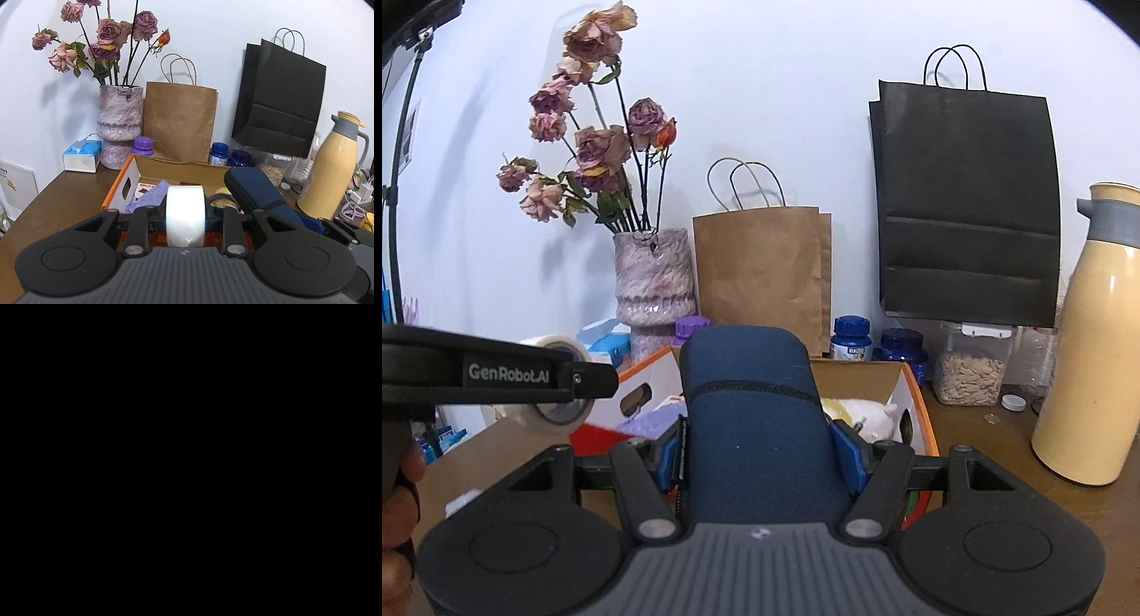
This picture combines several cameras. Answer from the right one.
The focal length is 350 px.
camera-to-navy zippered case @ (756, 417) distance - 0.12 metres.
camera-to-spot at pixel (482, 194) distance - 0.72 metres.
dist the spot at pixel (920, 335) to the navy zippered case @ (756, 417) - 0.43 metres.
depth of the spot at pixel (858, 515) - 0.06 metres.
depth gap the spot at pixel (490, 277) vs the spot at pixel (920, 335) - 0.30 metres.
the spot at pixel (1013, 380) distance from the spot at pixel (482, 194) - 1.36 metres.
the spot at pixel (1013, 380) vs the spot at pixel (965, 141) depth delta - 0.15 metres.
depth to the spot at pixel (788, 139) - 0.50 metres.
